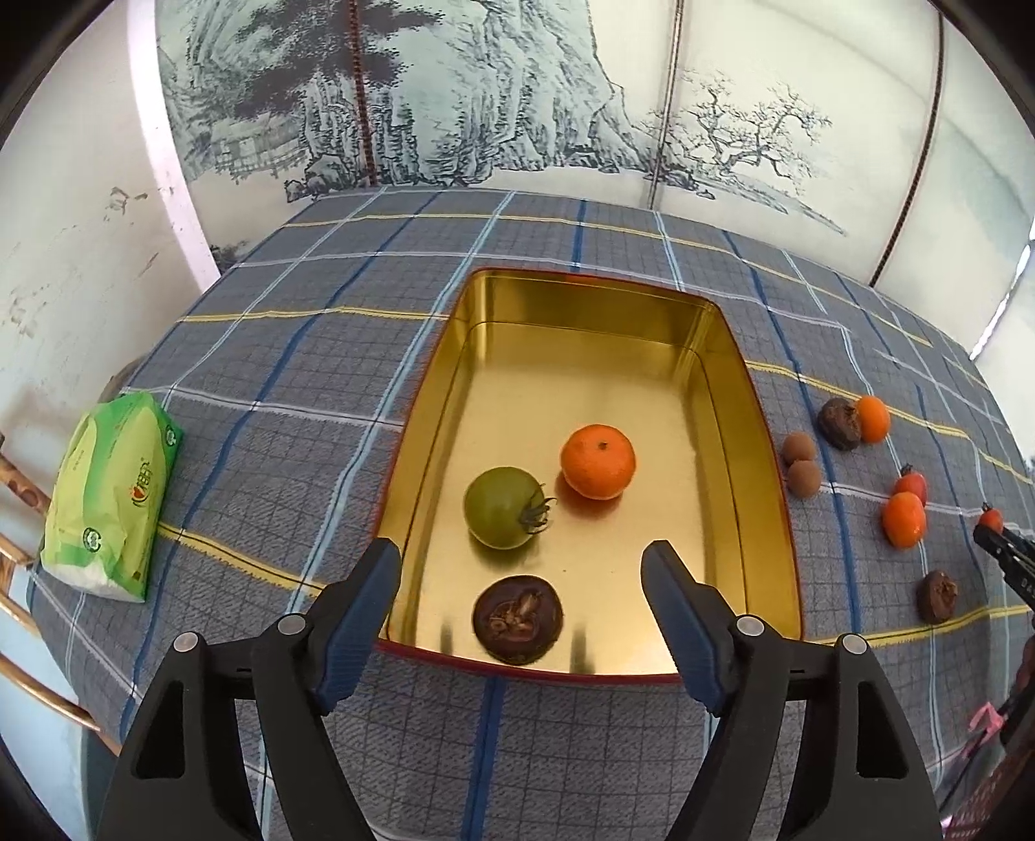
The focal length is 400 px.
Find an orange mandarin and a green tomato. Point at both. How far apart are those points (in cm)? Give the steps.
Orange mandarin: pixel (597, 461), depth ≈ 18.8 cm
Green tomato: pixel (505, 508), depth ≈ 16.7 cm
Gap across the image ≈ 4.7 cm
Depth gap = 18.8 − 16.7 = 2.1 cm
Distance = √(gap across the image² + depth gap²) = √(4.7² + 2.1²) = 5.1 cm
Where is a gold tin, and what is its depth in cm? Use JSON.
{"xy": [731, 415], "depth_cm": 21.9}
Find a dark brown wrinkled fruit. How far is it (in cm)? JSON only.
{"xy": [518, 620], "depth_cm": 14.6}
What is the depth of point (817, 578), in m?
0.17
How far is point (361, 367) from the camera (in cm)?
26.3
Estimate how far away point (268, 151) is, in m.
0.49
